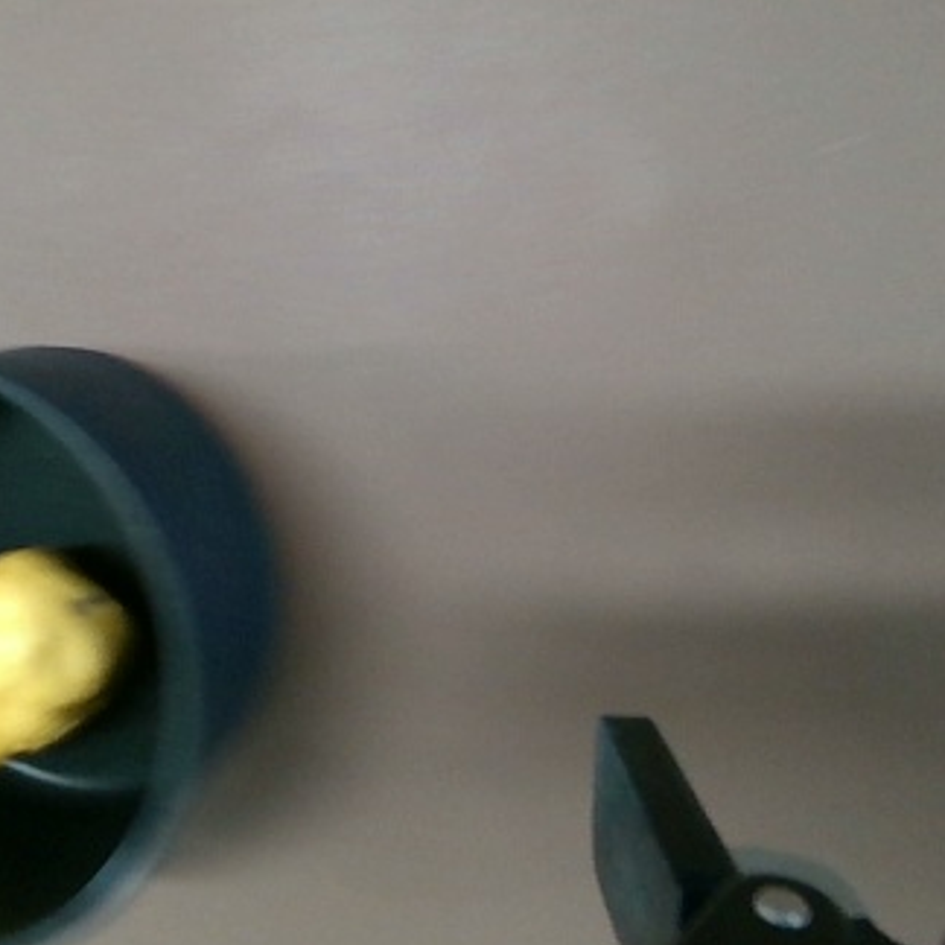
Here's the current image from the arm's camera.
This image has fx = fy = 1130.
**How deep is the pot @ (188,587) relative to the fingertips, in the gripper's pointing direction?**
12.5 cm

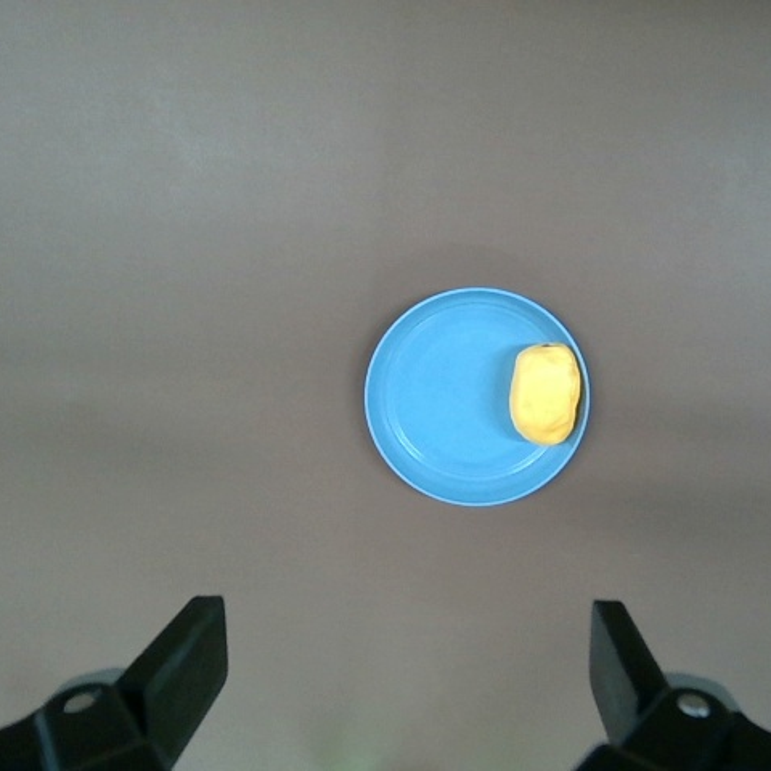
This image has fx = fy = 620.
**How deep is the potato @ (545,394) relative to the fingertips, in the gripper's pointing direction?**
36.5 cm

